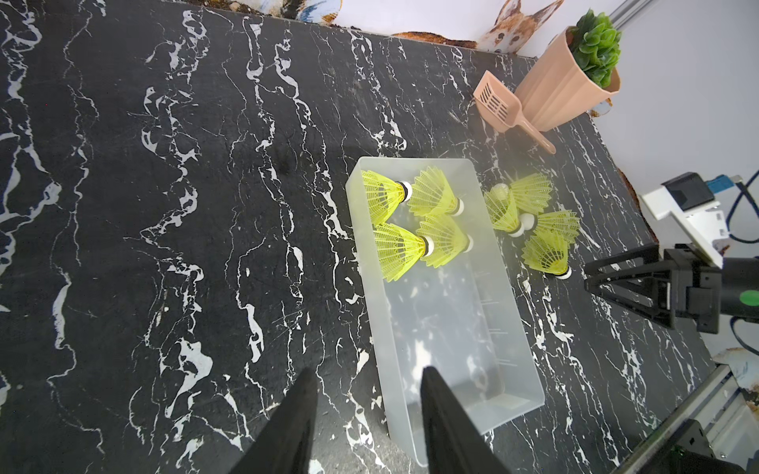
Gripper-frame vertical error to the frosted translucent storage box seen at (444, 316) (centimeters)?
down by 15.8
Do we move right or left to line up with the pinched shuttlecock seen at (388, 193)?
right
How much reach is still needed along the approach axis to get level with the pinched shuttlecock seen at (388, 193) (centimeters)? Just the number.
22.2
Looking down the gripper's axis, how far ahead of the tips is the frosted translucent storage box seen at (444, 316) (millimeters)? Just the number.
196
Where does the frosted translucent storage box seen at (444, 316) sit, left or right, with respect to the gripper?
right
